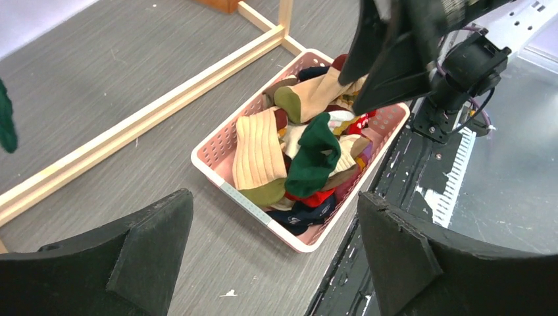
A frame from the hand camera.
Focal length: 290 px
Considering the gripper fingers open to 3 centimeters, is the sock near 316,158 too wide to fit between them?
(A) No (B) Yes
Answer:
B
Which way must the perforated pink basket near 214,151 move to reach the sock, left or right?
(A) left (B) right
Answer:
B
If the robot picked up the wooden rack near 82,159, which horizontal direction would it need to carry it to reach the sock?
(A) left (B) right
Answer:
B
